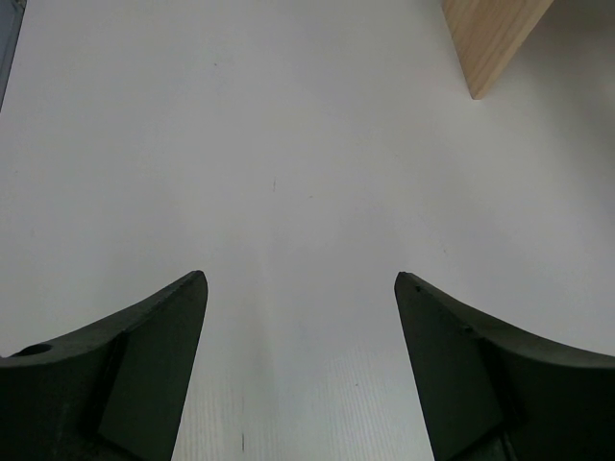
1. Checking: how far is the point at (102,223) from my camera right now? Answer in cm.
41.9 cm
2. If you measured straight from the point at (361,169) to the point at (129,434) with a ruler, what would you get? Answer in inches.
16.8 in
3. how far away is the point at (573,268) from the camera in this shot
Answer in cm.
44.8 cm
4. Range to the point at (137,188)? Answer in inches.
17.3 in
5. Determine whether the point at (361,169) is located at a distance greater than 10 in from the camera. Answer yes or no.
yes
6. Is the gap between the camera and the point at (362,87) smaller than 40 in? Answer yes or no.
yes
